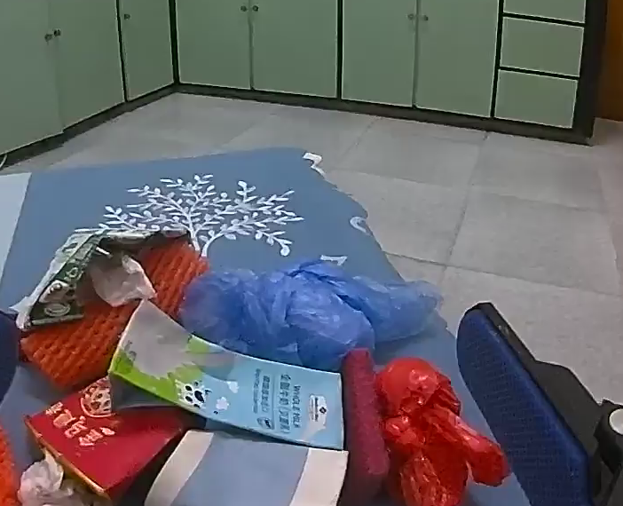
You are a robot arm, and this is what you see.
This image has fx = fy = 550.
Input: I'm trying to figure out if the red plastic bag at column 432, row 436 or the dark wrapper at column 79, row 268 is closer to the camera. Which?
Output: The red plastic bag
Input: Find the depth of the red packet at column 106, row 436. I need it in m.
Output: 0.229 metres
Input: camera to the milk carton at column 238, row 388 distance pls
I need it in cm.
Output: 26.5 centimetres
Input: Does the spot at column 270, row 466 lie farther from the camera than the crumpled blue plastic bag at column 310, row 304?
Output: No
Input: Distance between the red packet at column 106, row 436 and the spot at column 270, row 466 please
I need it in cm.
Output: 7.5 centimetres
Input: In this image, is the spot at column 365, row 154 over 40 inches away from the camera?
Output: Yes
